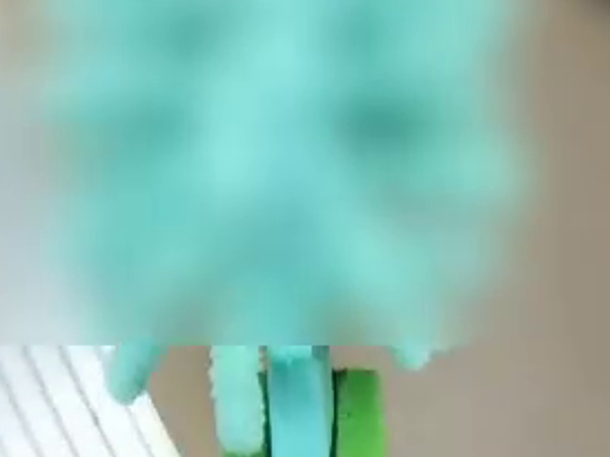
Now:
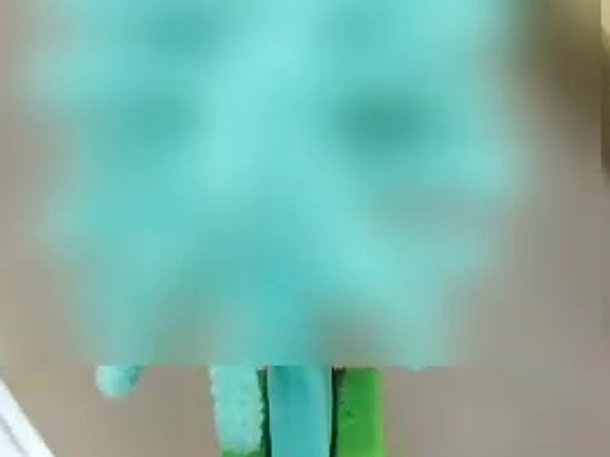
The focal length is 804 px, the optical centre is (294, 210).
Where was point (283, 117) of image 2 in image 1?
moved
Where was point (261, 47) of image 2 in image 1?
moved
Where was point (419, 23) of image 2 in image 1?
moved
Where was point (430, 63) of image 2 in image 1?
moved
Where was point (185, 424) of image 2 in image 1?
hidden
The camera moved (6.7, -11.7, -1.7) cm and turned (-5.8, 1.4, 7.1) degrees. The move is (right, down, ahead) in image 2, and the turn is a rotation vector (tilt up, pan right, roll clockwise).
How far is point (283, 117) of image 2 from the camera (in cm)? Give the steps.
In image 1: it moved, so can't triangulate
Depth by eye ~ 10.0 cm
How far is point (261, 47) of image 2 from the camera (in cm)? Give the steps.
In image 1: it moved, so can't triangulate
Depth by eye ~ 10.0 cm
